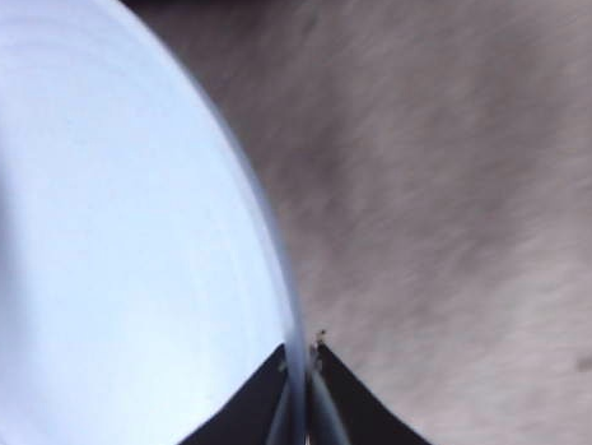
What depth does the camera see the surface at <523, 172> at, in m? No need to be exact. 0.20 meters
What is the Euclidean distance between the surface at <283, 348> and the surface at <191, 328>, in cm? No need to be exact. 5 centimeters
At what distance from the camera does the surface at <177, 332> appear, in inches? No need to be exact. 7 inches
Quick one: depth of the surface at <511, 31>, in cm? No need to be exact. 21 centimeters
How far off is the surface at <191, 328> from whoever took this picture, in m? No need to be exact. 0.16 meters
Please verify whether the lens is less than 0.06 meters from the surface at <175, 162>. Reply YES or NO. NO
